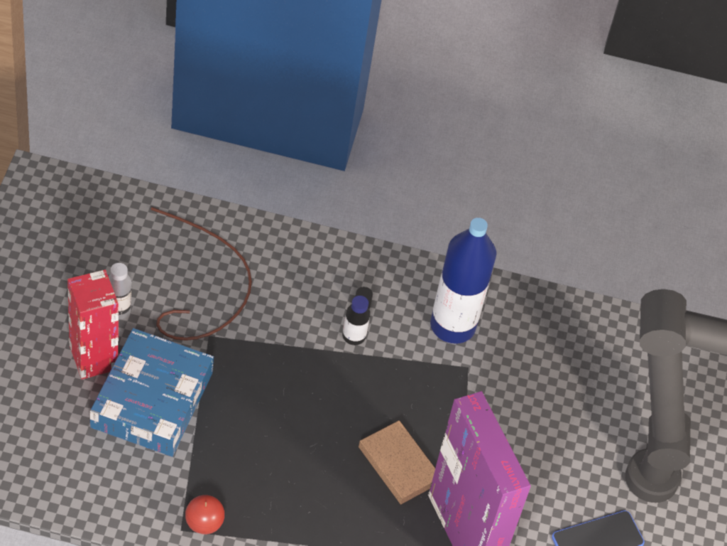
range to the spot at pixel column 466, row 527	3.3 m.
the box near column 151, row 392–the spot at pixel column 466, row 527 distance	0.6 m.
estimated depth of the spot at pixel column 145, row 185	3.8 m.
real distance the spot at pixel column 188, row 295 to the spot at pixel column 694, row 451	1.0 m.
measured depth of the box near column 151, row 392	3.4 m.
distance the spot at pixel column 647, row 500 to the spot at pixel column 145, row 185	1.1 m.
